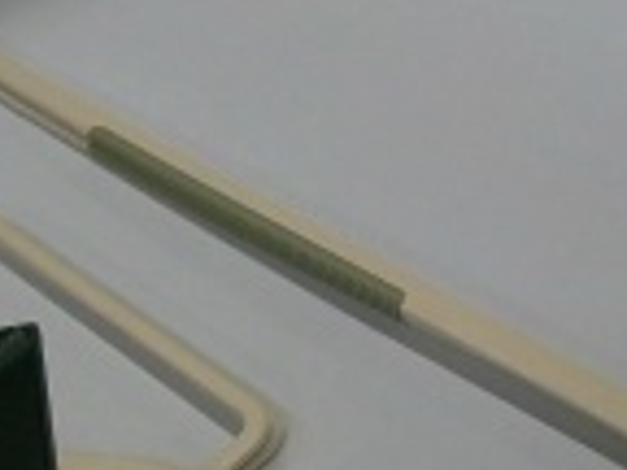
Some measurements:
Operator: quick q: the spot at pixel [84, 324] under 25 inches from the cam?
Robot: Yes
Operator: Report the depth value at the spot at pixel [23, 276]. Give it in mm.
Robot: 310 millimeters
